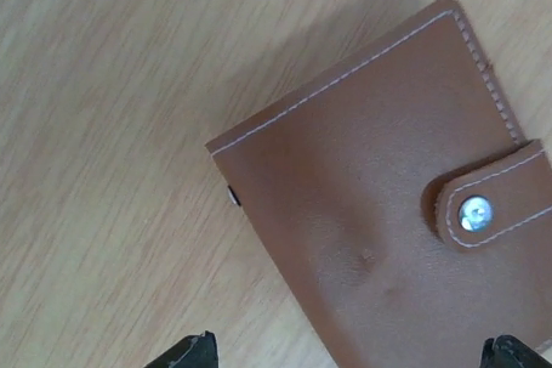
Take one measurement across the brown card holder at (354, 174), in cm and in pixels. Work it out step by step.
Physical size ≈ 8.1 cm
Edge pixels: (296, 296), (543, 148)
Size in pixels = √((543 − 296)² + (296 − 148)²) = 288 px
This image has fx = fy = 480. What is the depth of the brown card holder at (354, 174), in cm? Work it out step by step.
Depth = focal length × physical size ÷ size in pixels = 480 × 8.1 ÷ 288 = 13.5 cm
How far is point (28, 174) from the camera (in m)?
0.130
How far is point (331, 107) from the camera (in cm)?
12.3
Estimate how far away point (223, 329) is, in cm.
14.5
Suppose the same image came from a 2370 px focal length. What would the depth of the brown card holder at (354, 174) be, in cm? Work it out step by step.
Depth = focal length × physical size ÷ size in pixels = 2370 × 8.1 ÷ 288 = 66.7 cm
